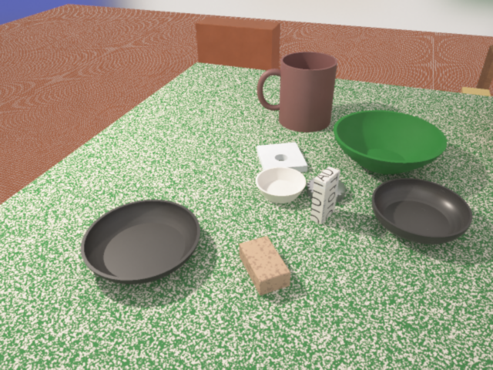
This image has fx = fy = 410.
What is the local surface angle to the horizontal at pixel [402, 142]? 41 degrees
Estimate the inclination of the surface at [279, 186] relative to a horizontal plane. 0 degrees
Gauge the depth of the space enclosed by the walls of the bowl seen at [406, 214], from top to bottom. 2.2 centimetres
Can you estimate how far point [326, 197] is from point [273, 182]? 9.9 centimetres
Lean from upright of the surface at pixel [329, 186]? 1 degree
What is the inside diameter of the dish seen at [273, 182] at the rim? 5.9 centimetres
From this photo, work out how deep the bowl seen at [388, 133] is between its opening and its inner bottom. 4.2 centimetres
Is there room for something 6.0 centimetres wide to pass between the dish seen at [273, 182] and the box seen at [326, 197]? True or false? False
